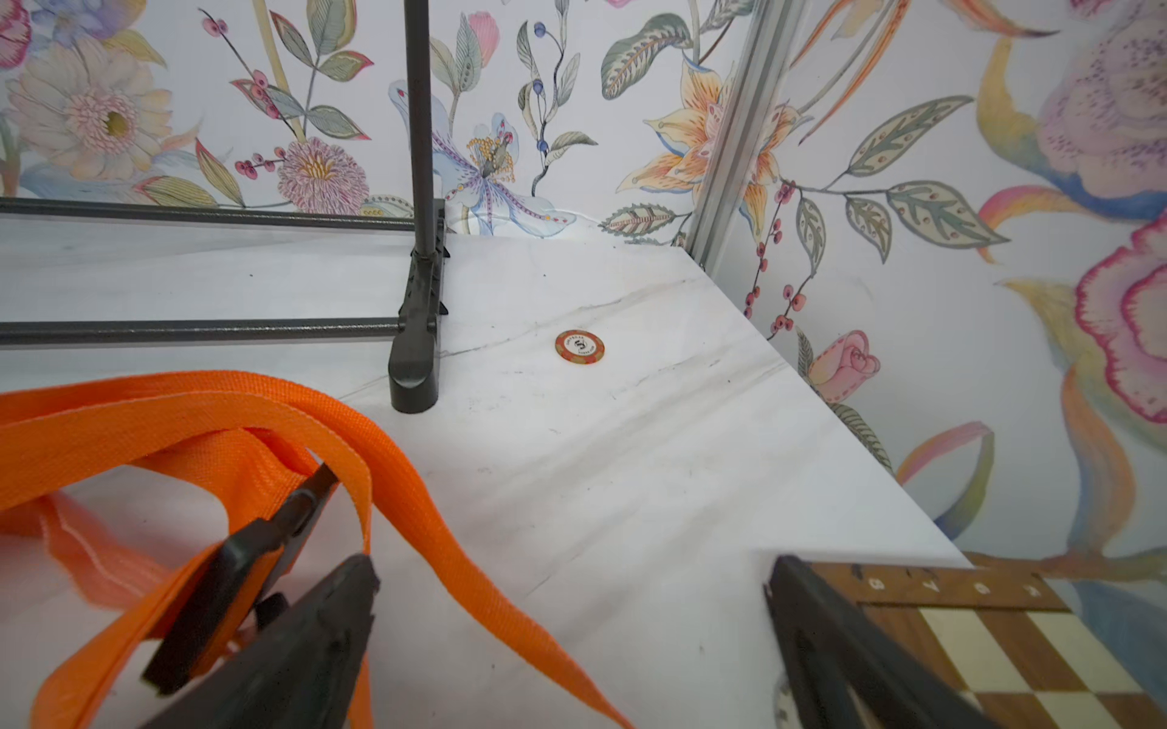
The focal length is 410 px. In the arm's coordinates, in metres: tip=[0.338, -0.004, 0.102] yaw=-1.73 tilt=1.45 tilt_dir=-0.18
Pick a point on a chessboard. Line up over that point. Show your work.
Chessboard: pixel (1009, 644)
Going straight down, the gripper lands at: (539, 727)
Error right in the image: about 0.174 m
Error up in the image: about 0.021 m
Image right, in the arm's axes = (cos(yaw), sin(yaw)) = (cos(-1.73), sin(-1.73)) = (-0.159, -0.987)
Image up, in the arm's axes = (-sin(yaw), cos(yaw)) = (0.987, -0.159)
Move = error right * image right + error up * image up = 0.174 * (-0.159, -0.987) + 0.021 * (0.987, -0.159) = (-0.007, -0.175) m
Target = tip + move = (0.338, -0.004) + (-0.007, -0.175) = (0.331, -0.179) m
Distance to move = sqrt((-0.007)^2 + (-0.175)^2) = 0.175 m
Lined up already (within 0.02 m)? 0.175 >= 0.02, so no
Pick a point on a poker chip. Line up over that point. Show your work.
Poker chip: pixel (580, 347)
Going straight down, the gripper lands at: (539, 727)
Error right in the image: about 0.016 m
Error up in the image: about 0.221 m
Image right, in the arm's axes = (cos(yaw), sin(yaw)) = (cos(-1.73), sin(-1.73)) = (-0.159, -0.987)
Image up, in the arm's axes = (-sin(yaw), cos(yaw)) = (0.987, -0.159)
Move = error right * image right + error up * image up = 0.016 * (-0.159, -0.987) + 0.221 * (0.987, -0.159) = (0.216, -0.051) m
Target = tip + move = (0.338, -0.004) + (0.216, -0.051) = (0.554, -0.055) m
Distance to move = sqrt(0.216^2 + (-0.051)^2) = 0.222 m
Lined up already (within 0.02 m)? 0.222 >= 0.02, so no
